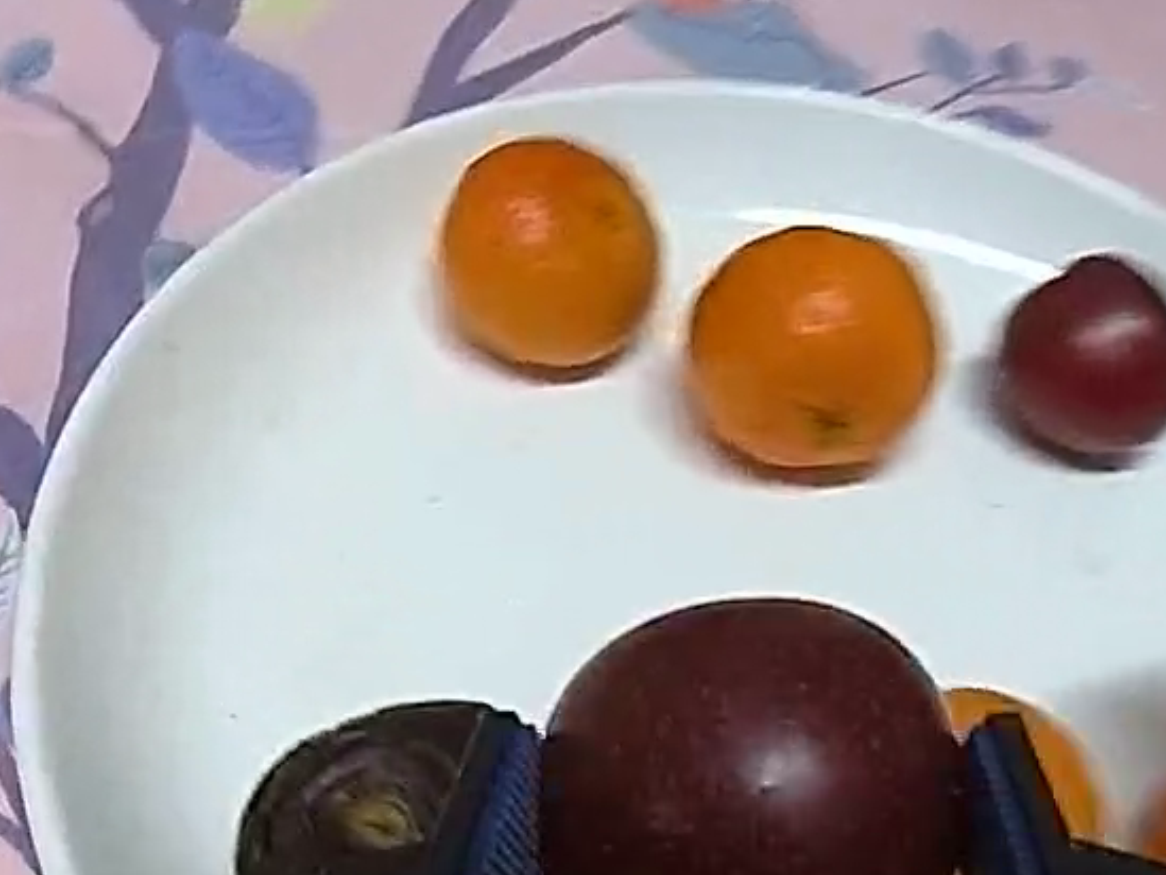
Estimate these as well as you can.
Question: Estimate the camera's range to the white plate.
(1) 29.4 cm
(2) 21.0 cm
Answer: 2

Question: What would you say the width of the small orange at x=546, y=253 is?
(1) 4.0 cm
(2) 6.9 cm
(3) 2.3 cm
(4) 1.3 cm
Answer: 1

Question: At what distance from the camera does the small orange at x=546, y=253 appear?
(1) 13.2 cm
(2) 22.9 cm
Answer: 2

